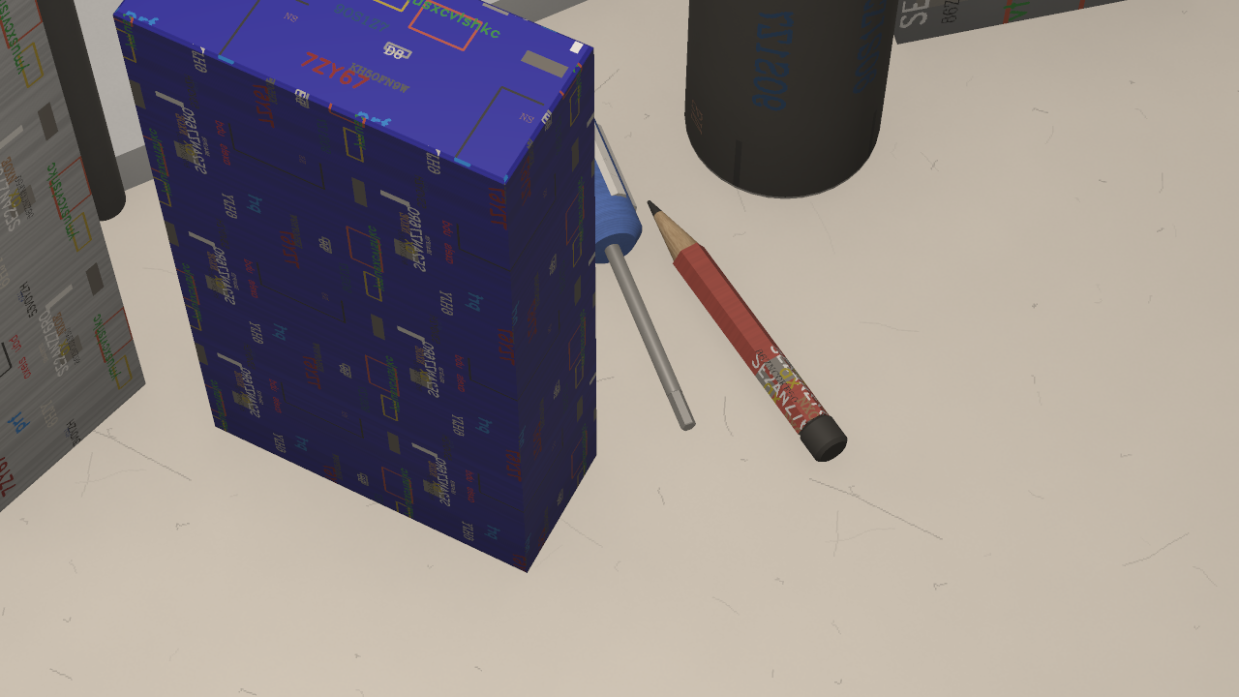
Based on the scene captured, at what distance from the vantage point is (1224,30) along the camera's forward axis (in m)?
0.78

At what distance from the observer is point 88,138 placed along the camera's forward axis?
0.72 meters

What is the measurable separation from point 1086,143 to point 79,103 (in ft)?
0.88

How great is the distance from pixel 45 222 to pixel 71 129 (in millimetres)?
26

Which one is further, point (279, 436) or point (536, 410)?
point (279, 436)

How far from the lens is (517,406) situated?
62.3cm

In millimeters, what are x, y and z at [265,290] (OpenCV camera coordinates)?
(-80, -13, 638)

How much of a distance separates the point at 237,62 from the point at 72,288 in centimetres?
12.5

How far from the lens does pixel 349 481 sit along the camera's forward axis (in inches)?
27.70

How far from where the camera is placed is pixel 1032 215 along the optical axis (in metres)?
0.75

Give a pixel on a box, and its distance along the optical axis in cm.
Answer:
(385, 244), 59.2 cm

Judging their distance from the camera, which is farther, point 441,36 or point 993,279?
point 993,279

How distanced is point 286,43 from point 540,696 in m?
0.19

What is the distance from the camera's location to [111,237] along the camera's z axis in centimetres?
74.7

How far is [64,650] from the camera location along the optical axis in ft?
2.25

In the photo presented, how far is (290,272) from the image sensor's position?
624 millimetres

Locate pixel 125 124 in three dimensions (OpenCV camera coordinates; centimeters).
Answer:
(-13.1, -6.0, 74.6)

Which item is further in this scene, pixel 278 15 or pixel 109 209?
pixel 109 209
